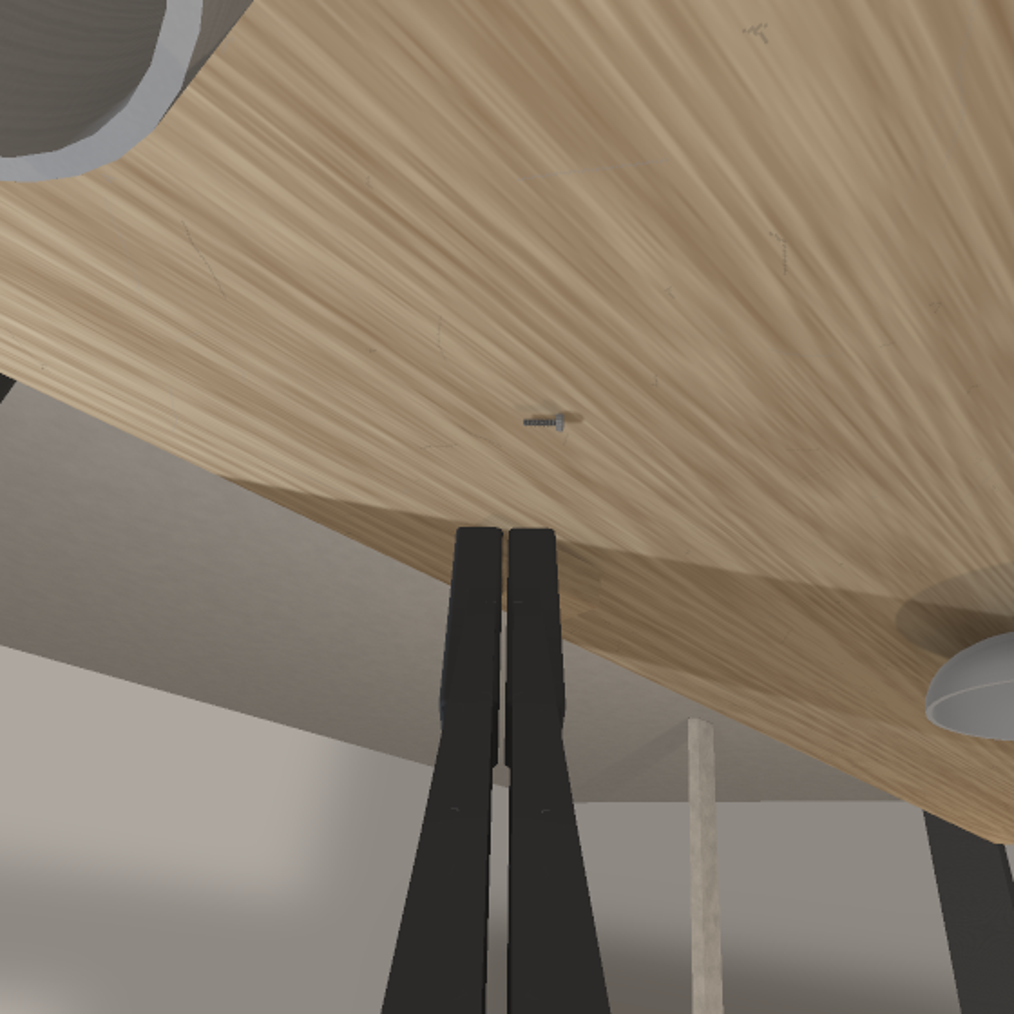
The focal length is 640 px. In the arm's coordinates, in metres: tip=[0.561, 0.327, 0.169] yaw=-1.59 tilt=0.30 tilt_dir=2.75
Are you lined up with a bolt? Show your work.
Bolt: at (545, 422)
Spot straight below the gripper: (560, 186)
Error right in the image ≈ 0.003 m
Error up in the image ≈ -0.100 m
Image right, in the arm's axes = (cos(yaw), sin(yaw)) = (cos(-1.59), sin(-1.59)) = (-0.019, -1.000)
Image up, in the arm's axes = (-sin(yaw), cos(yaw)) = (1.000, -0.019)
Move = error right × image right + error up × image up = 0.003 × (-0.019, -1.000) + (-0.100) × (1.000, -0.019) = (-0.100, -0.001) m
Target = tip + move = (0.561, 0.327) + (-0.100, -0.001) = (0.461, 0.326) m
Distance to move = √((-0.100)² + (-0.001)²) = 0.100 m
Lined up (within 0.02 m)? 0.100 ≥ 0.02, so no
